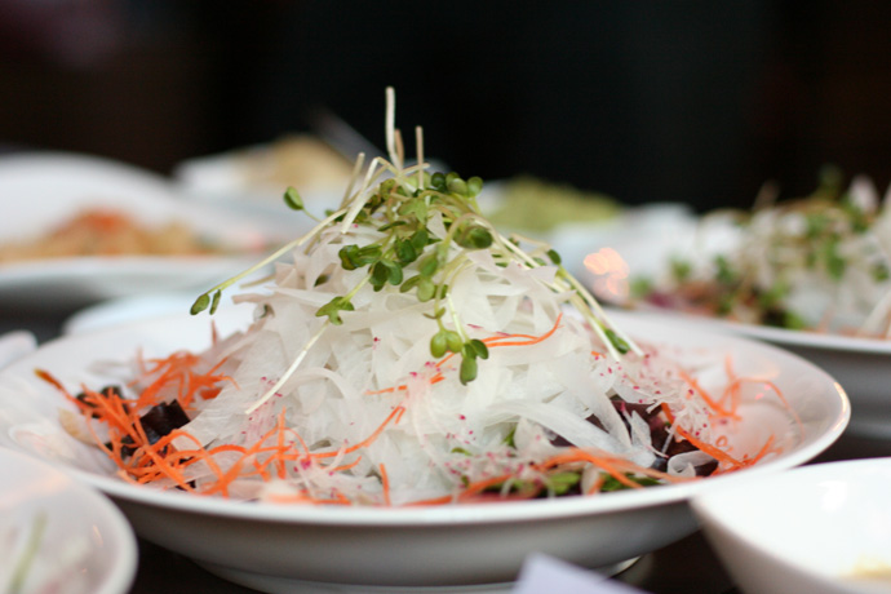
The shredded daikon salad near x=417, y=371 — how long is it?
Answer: 195 millimeters
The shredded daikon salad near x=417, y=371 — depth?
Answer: 339 millimeters
